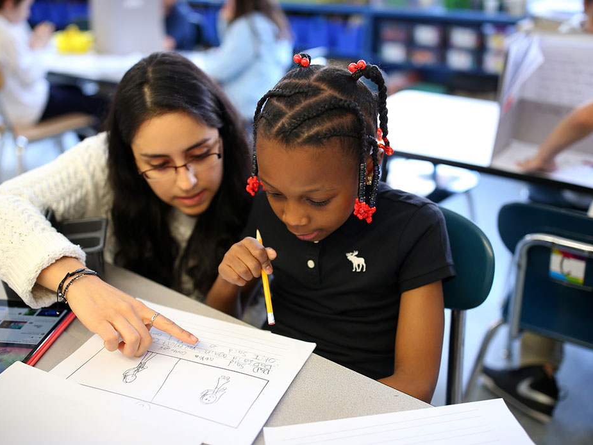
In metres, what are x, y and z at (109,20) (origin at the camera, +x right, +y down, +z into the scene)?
(-1.12, -1.22, 3.14)

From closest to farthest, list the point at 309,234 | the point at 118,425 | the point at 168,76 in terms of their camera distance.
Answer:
the point at 118,425
the point at 309,234
the point at 168,76

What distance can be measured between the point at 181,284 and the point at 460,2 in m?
3.41

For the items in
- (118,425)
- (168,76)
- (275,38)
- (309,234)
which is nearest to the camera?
(118,425)

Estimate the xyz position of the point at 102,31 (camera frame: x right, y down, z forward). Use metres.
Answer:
(-1.20, -1.18, 3.22)

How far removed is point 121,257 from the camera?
1.26 meters

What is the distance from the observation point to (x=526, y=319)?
59.9 inches

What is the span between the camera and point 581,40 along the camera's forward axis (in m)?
1.64

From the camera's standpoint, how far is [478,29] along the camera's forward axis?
389cm

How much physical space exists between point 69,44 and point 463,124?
2.72 metres

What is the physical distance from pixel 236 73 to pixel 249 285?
2.08 meters

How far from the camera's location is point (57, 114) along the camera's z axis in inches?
123

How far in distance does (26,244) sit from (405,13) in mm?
3741

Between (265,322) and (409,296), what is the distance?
0.42 meters

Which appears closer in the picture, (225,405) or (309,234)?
(225,405)

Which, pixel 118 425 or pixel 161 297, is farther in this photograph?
pixel 161 297

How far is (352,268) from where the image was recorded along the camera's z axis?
102 cm

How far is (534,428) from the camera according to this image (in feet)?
5.30

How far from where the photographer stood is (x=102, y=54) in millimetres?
3306

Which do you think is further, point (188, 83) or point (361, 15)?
point (361, 15)

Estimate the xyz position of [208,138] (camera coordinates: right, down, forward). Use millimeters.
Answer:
(-191, -182, 1140)

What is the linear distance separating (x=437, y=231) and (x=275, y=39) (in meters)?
2.33

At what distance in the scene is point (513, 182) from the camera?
11.1ft
